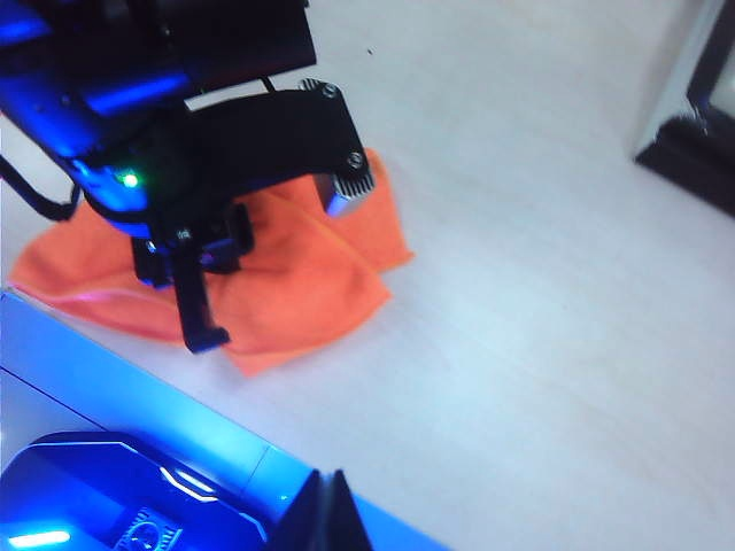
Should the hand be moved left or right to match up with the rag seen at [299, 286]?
Left for the rag seen at [299, 286].

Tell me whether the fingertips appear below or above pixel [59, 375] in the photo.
The fingertips appear below pixel [59, 375] in the photo.

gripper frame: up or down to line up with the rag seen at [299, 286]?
Move the gripper down.

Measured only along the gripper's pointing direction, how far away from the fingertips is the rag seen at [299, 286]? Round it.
22 cm from the fingertips.

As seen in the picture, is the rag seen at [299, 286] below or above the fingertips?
In the picture, the rag seen at [299, 286] is above the fingertips.

